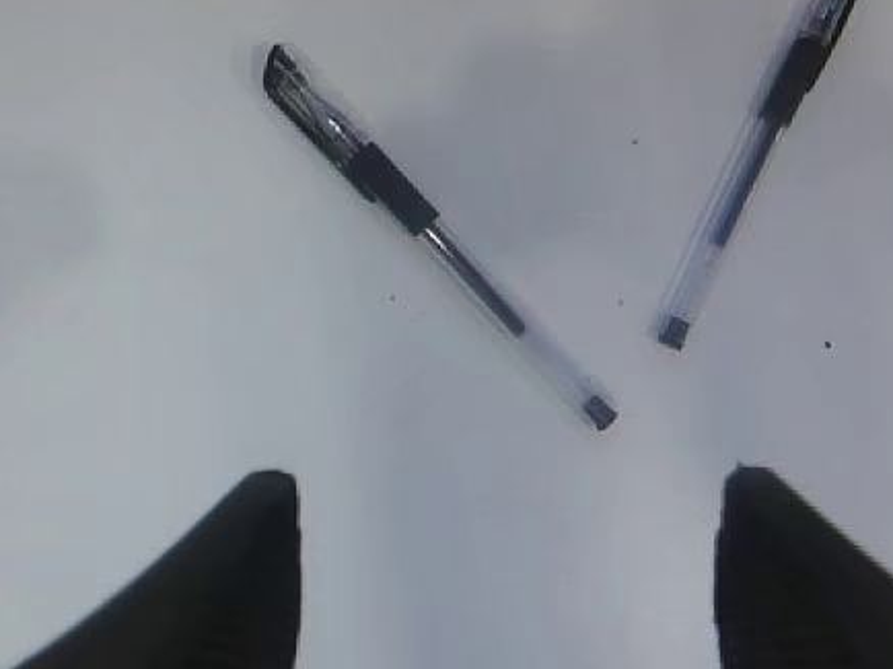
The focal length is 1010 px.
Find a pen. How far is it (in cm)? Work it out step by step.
Position in the image: (365, 165)
Endpoints: (268, 62), (607, 427)
Apparent size = sqrt((607 - 268)^2 + (427 - 62)^2) = 498 px
True size: about 15.0 cm
Distance = focal length * true size / apparent size = 1010 * 15.0 / 498 = 30.4 cm
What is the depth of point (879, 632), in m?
0.083
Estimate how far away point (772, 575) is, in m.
0.099
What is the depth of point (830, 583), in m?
0.090
